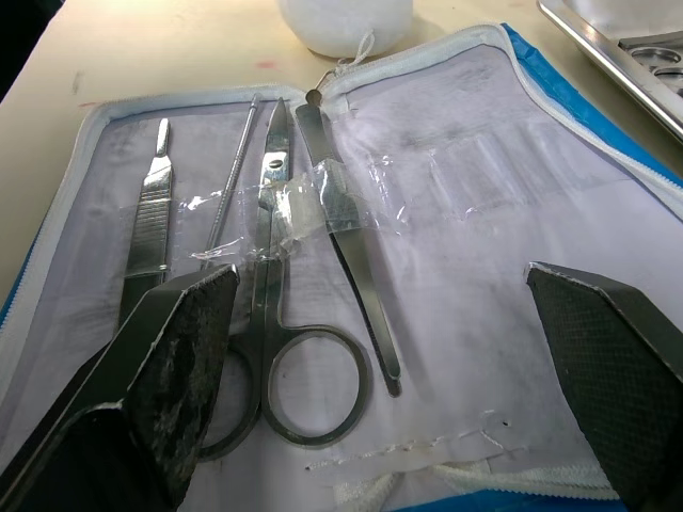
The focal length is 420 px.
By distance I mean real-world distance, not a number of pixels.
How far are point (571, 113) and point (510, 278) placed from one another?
0.233ft

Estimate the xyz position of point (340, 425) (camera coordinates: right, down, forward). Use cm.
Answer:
(0.0, 3.5, 8.3)

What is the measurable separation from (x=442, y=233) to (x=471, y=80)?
0.07 m

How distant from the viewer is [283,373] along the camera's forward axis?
9.1 cm

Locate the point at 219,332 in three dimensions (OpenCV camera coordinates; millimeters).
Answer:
(-26, 17, 89)

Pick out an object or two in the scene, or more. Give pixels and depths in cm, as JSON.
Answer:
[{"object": "white round pouch", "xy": [342, 20], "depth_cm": 15.9}]

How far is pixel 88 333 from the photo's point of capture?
93 millimetres

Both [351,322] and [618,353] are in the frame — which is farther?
[351,322]

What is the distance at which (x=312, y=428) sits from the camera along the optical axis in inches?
3.28

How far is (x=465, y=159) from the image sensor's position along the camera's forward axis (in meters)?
0.12

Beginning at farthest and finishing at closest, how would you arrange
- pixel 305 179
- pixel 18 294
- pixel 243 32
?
pixel 243 32 → pixel 305 179 → pixel 18 294

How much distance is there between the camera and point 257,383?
87 mm

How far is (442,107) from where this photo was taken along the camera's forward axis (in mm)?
141

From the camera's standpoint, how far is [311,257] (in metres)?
0.11

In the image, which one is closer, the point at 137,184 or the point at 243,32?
the point at 137,184

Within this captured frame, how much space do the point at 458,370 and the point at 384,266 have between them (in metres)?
0.03

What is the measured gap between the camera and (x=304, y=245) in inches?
4.31

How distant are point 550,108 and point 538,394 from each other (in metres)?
0.10
